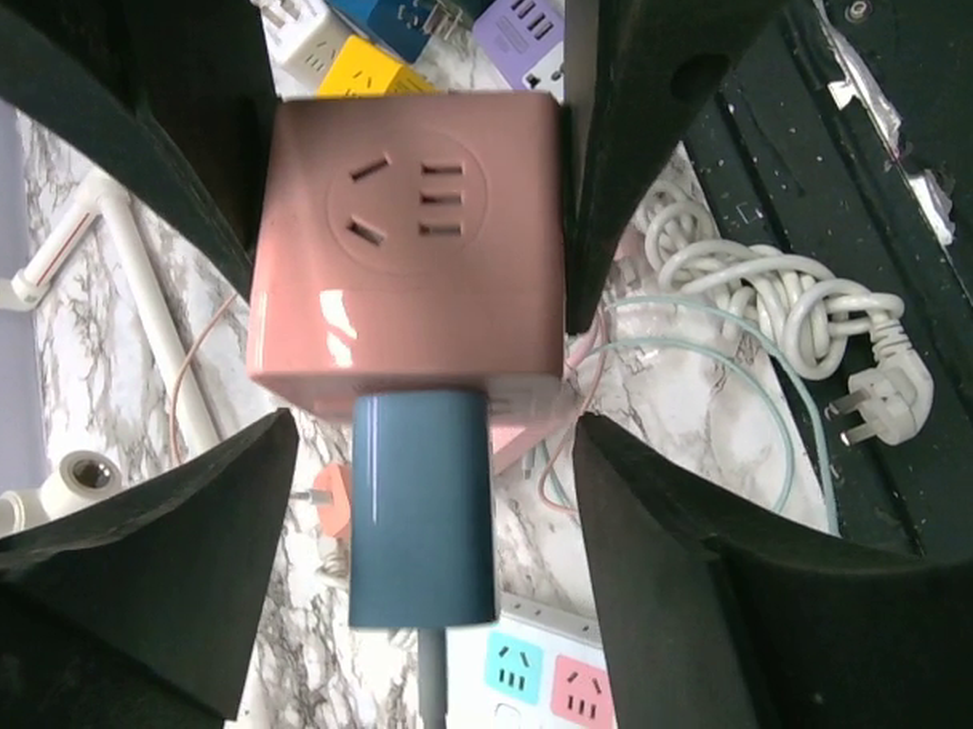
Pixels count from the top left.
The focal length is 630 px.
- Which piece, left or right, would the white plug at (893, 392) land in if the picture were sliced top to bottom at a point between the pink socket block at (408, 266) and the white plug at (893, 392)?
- right
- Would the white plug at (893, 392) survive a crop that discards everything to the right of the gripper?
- no
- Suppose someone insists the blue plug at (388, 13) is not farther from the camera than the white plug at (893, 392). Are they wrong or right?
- wrong
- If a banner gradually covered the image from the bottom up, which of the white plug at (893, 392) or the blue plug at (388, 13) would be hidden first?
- the white plug
